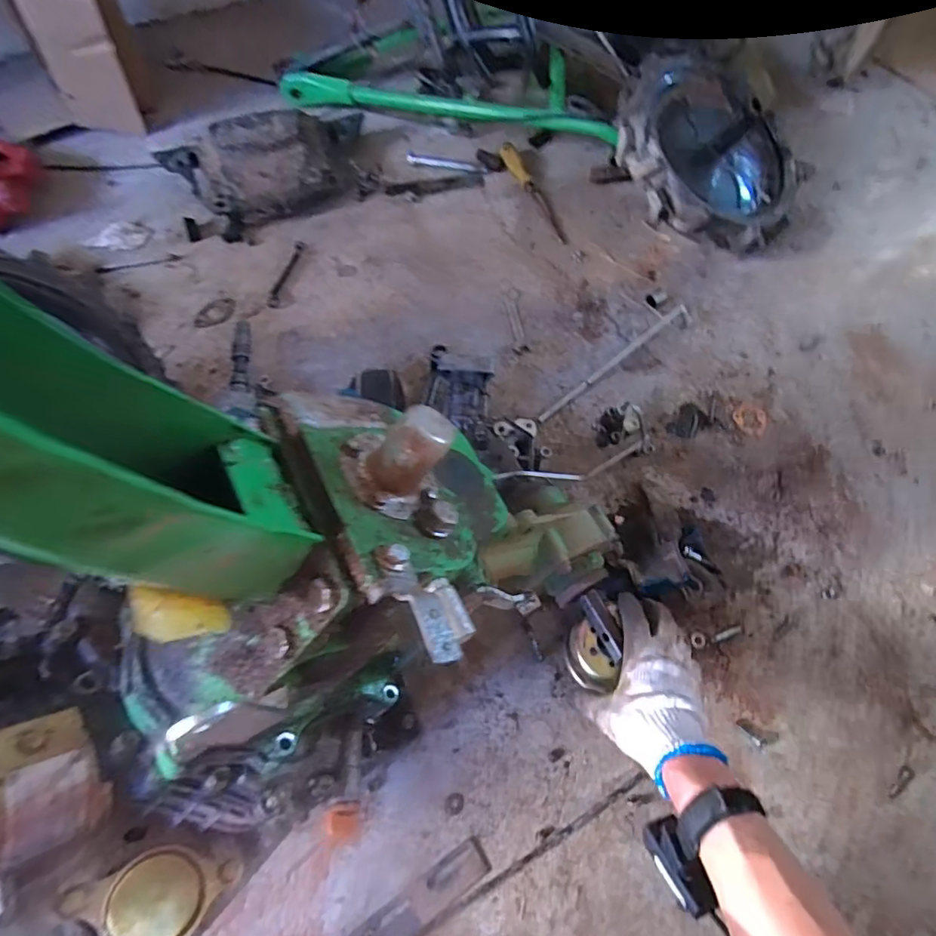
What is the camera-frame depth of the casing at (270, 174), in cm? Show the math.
Edges: (187, 182), (362, 118)
Actual size across the view ≈ 33.6 cm
Size in pixels = sqrt((362 - 187)^2 + (182 - 118)^2) = 186 px
Focal length ≈ 560 px
Depth = focal length * actual size / size in pixels = 560 * 33.6 / 186 = 101.2 cm
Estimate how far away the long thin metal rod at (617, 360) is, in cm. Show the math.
Edges: (536, 419), (689, 313)
Actual size across the view ≈ 28.2 cm
Size in pixels = sqrt((689 - 536)^2 + (419 - 313)^2) = 186 px
Depth = focal length * actual size / size in pixels = 560 * 28.2 / 186 = 84.9 cm
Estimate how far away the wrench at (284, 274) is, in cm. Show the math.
Edges: (302, 242), (269, 307)
Actual size across the view ≈ 12.3 cm
Size in pixels = sqrt((302 - 269)^2 + (307 - 242)^2) = 73 px
Depth = focal length * actual size / size in pixels = 560 * 12.3 / 73 = 94.4 cm
